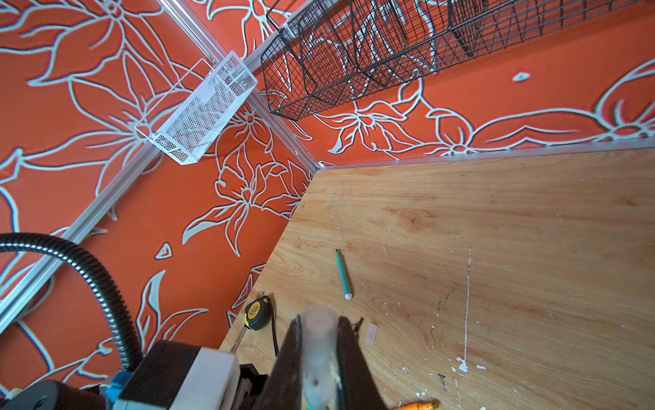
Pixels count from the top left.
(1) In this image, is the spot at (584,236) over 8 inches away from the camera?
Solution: yes
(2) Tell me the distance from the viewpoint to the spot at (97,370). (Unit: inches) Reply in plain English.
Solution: 20.2 inches, roughly.
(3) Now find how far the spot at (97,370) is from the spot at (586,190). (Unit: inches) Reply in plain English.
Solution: Roughly 39.0 inches.
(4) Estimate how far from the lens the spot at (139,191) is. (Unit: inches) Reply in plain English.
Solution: Estimated at 21.8 inches.
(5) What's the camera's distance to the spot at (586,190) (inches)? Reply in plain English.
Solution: Approximately 13.6 inches.
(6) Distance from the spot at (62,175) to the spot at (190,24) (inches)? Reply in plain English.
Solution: It comes to 17.5 inches.
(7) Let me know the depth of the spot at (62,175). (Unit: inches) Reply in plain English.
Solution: Somewhere near 18.5 inches.
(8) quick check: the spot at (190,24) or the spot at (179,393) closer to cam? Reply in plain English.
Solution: The closer one is the spot at (179,393).
